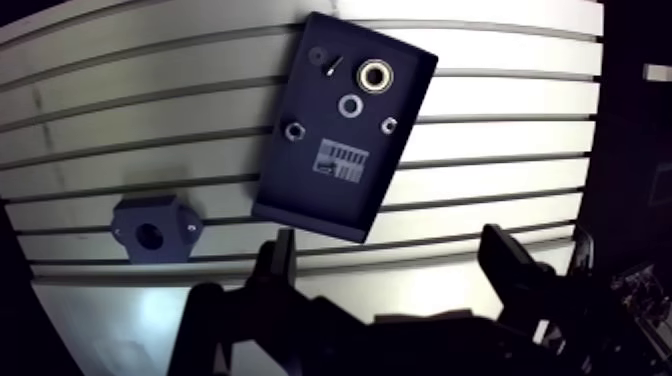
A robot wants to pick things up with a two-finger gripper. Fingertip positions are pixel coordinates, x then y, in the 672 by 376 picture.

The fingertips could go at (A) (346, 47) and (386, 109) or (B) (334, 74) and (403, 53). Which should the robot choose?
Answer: A

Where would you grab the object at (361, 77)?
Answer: [[357, 98], [387, 51]]

